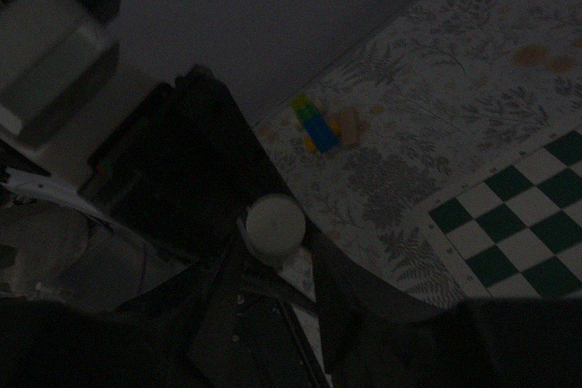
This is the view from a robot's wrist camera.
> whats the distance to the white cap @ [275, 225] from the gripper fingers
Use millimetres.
16 millimeters
